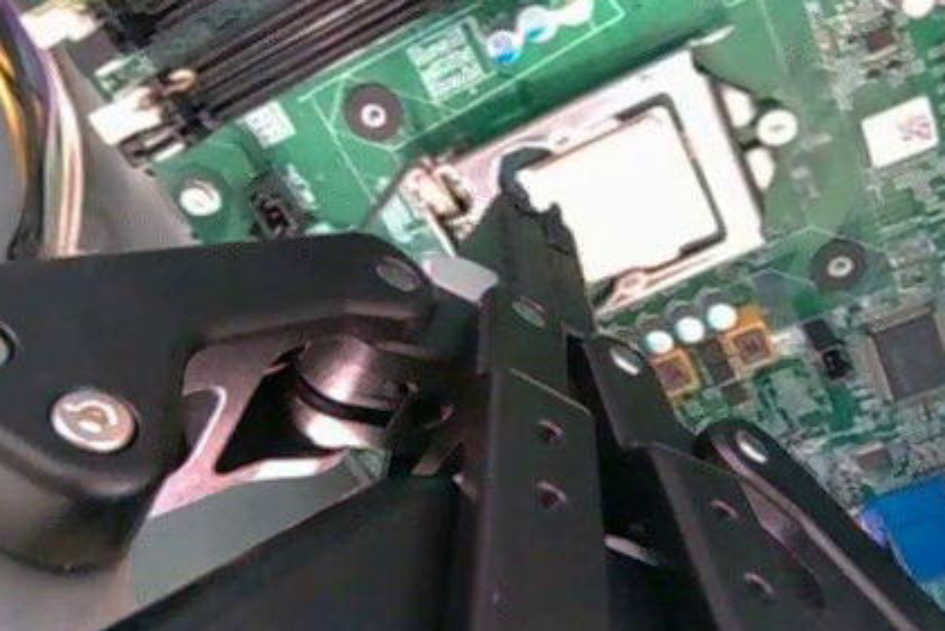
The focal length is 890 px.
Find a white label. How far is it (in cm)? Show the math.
Position in the image: (898, 133)
Endpoints: (868, 146), (934, 119)
Apparent size = sqrt((934 - 868)^2 + (146 - 119)^2) = 71 px
Physical size: about 1.4 cm
Distance = focal length * physical size / apparent size = 890 * 1.4 / 71 = 17.5 cm
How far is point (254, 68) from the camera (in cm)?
17.7
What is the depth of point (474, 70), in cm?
18.1
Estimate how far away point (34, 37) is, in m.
0.16
